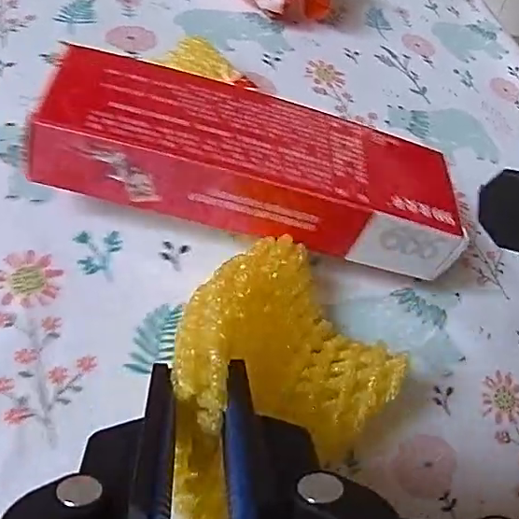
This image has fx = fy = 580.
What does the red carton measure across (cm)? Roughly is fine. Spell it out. Five centimetres
